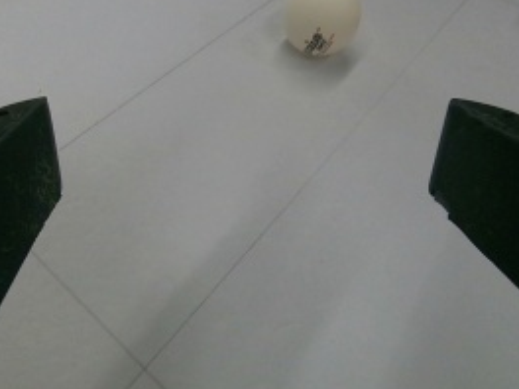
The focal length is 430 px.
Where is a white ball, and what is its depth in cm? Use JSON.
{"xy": [323, 10], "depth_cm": 20.7}
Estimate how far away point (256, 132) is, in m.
0.198
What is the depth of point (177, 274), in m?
0.154
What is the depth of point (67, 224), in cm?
16.4
